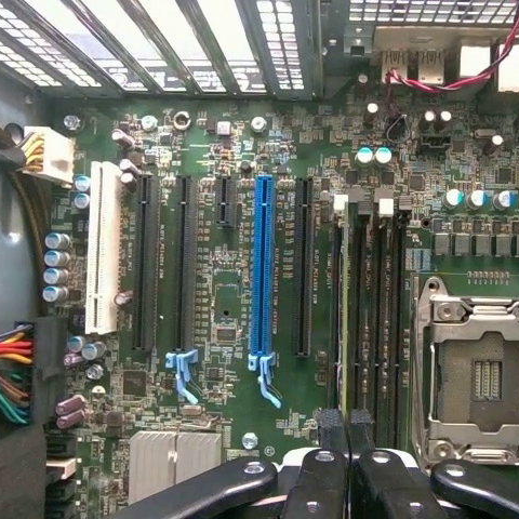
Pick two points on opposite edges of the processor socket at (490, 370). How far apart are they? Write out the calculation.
Actual span ≈ 8.4 cm
Opposite edges: (490, 462), (491, 297)
Apparent span = √((491 - 490)² + (462 - 297)²) = 165 px
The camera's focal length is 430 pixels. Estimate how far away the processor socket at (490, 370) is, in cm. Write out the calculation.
Distance from the camera = focal length × actual span / apparent span = 430 × 8.4 / 165 = 21.9 cm
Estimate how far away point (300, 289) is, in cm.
21.6
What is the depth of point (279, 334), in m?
0.222
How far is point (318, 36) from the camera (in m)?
0.167
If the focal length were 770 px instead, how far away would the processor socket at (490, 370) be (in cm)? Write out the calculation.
Distance from the camera = focal length × actual span / apparent span = 770 × 8.4 / 165 = 39.2 cm
